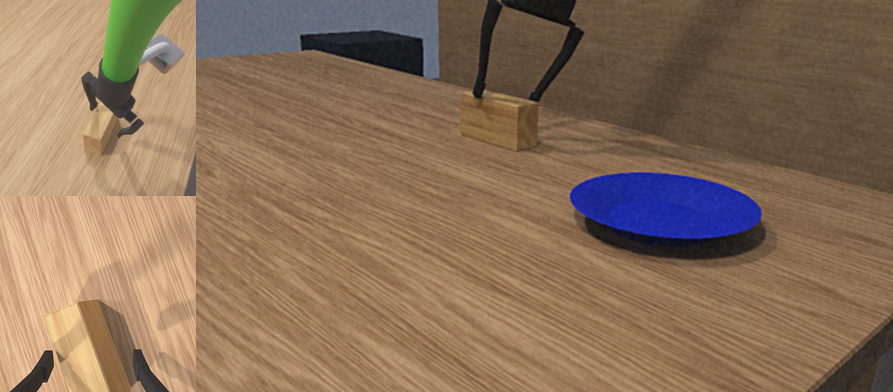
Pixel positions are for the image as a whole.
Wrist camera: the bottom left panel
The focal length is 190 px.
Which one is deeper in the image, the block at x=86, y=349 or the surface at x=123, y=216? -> surface at x=123, y=216
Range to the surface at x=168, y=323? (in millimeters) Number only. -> 177
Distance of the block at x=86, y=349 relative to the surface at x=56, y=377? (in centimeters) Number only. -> 9.4
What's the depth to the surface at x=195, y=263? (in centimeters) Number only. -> 16.9
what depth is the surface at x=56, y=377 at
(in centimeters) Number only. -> 21.6
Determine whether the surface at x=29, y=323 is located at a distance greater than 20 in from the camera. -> no
